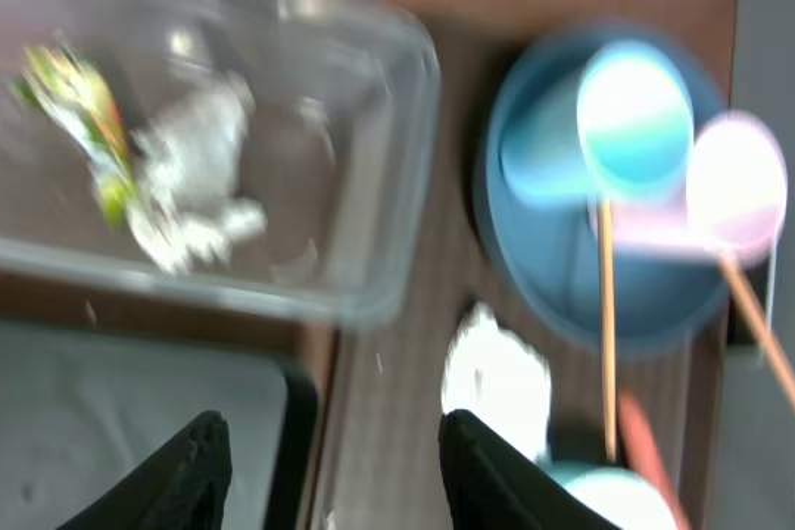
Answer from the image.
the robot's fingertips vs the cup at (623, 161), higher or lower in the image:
lower
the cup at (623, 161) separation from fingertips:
10.5 inches
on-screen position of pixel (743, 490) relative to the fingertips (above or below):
below
